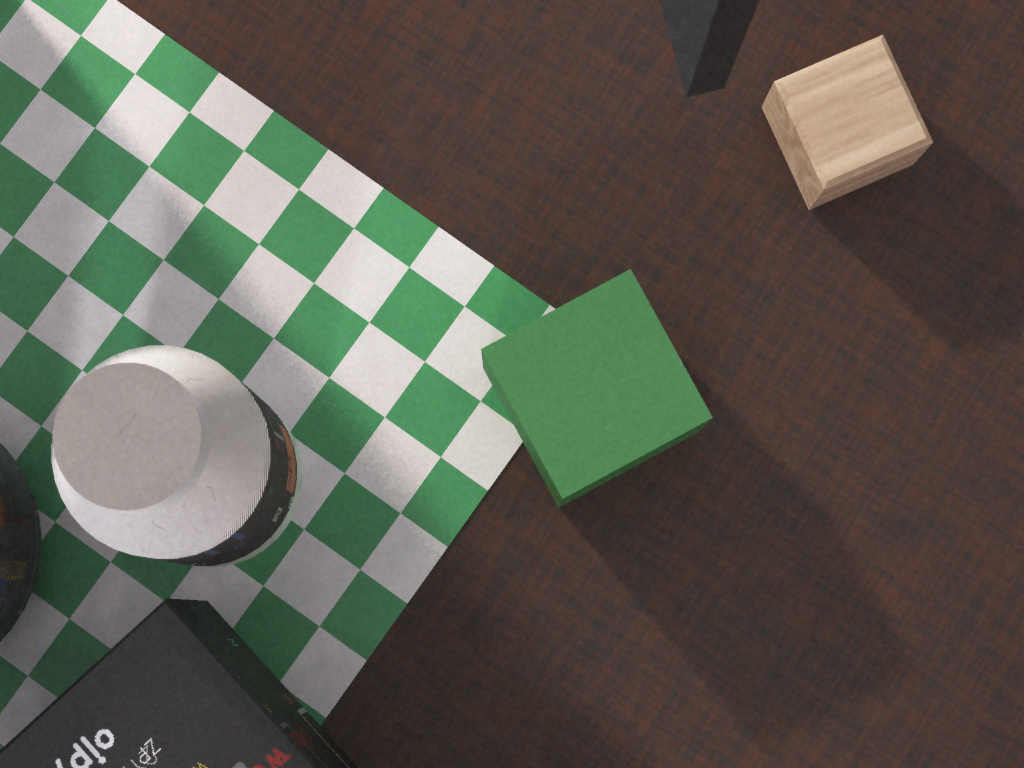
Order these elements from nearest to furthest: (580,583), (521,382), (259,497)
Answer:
1. (259,497)
2. (521,382)
3. (580,583)

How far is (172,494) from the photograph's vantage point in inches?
17.12

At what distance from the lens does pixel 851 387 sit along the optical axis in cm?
56.4

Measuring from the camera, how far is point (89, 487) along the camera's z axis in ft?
1.426

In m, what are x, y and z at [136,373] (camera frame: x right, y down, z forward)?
(-0.076, -0.002, 0.437)

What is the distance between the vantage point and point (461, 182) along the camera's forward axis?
57.0 centimetres

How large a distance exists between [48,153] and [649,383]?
0.174 metres

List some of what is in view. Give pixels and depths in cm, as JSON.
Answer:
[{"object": "block", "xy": [846, 122], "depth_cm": 54.1}]

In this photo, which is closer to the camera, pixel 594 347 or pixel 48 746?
pixel 48 746

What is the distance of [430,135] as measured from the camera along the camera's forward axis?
571 millimetres

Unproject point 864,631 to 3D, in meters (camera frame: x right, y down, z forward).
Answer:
(0.091, 0.064, 0.557)

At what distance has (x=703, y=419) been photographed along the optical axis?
52.1 centimetres

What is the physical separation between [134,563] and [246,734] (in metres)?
0.088

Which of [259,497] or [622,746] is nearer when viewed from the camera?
[259,497]

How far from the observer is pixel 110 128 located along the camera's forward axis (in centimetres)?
57.1

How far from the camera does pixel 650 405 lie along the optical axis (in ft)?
1.711

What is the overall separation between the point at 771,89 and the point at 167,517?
0.646ft

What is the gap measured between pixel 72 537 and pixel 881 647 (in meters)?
0.211
